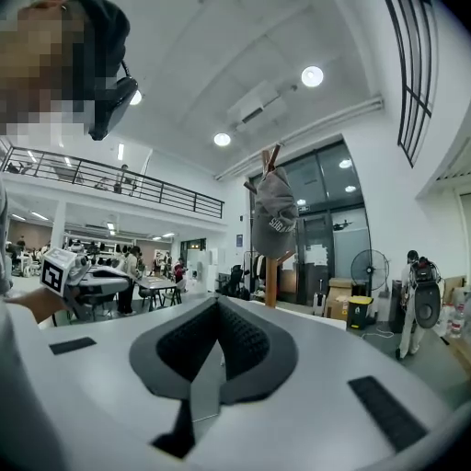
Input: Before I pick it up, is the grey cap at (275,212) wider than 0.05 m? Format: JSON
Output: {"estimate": true}
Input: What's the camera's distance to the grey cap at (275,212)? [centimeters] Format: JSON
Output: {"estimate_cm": 31.7}
